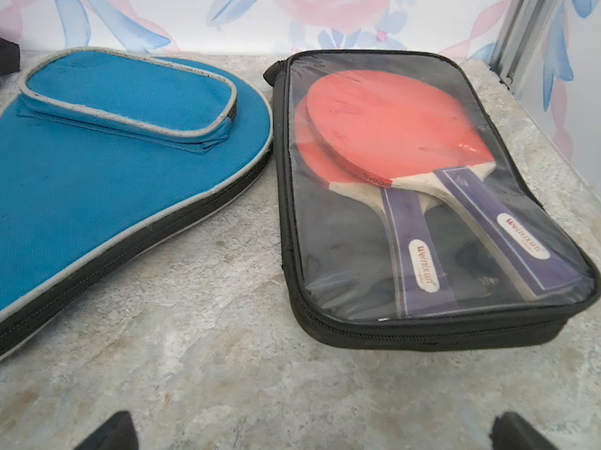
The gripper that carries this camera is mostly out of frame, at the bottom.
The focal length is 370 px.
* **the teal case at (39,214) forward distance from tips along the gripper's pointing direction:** 5 inches.
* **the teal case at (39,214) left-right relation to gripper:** Left.
